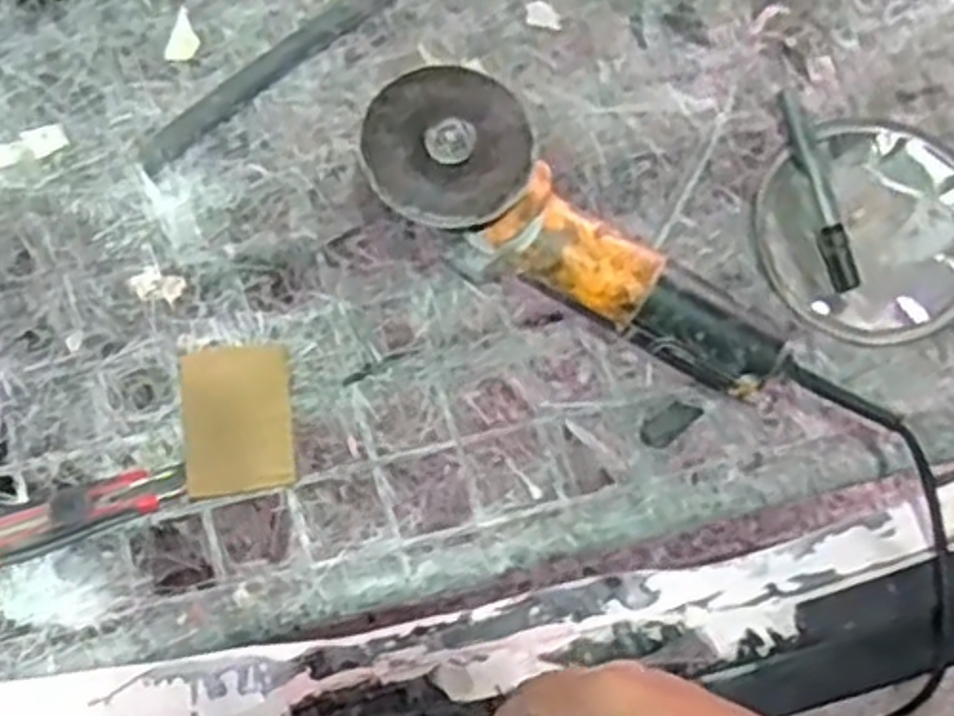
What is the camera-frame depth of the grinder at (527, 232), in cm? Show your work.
Opposite edges: (463, 66), (900, 434)
Real span parallel to the image plane: about 35.4 cm
Span in pixels = sqrt((900 - 463)^2 + (434 - 66)^2) = 571 px
Focal length: about 1070 px
Depth = focal length * real span / span in pixels = 1070 * 35.4 / 571 = 66.3 cm
